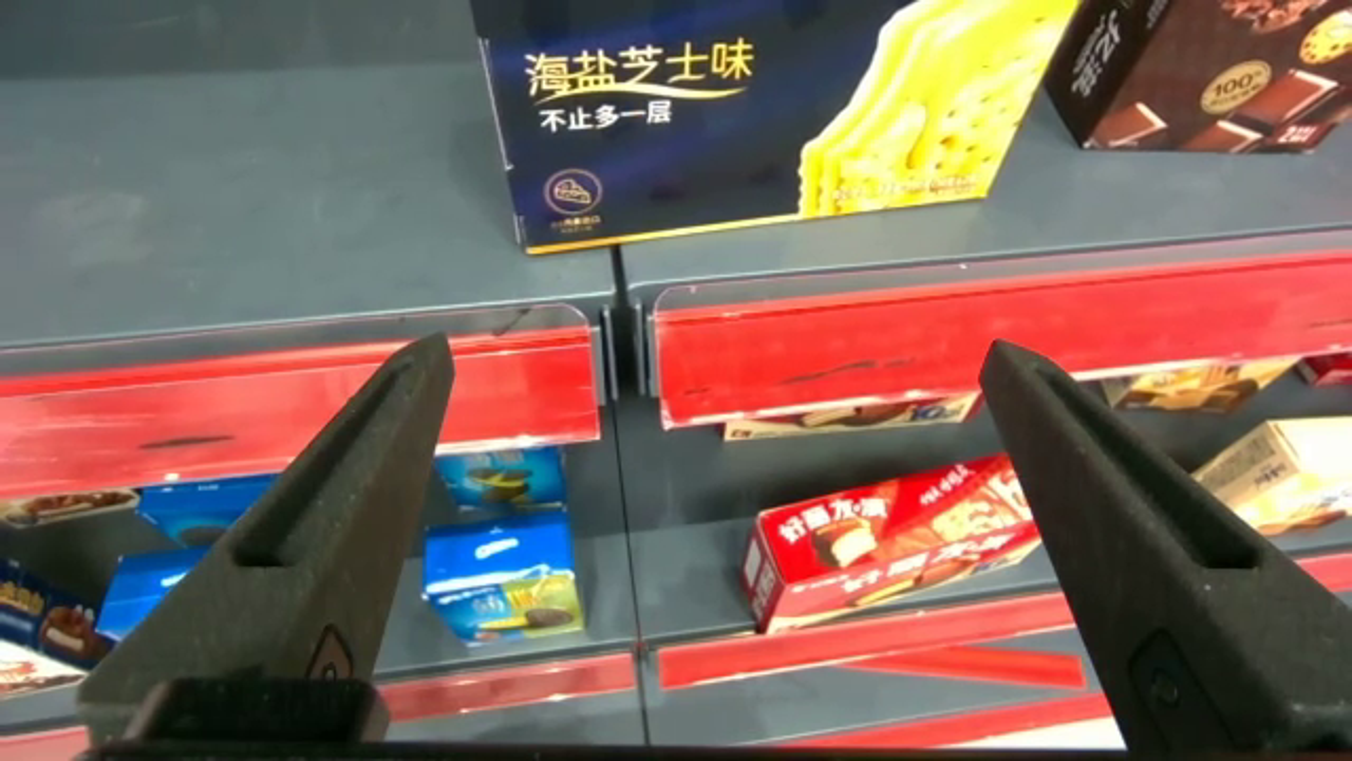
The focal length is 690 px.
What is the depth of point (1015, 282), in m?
0.230
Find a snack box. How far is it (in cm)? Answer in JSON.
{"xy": [706, 115], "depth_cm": 19.9}
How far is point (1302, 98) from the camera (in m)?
0.244
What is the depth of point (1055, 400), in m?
0.106
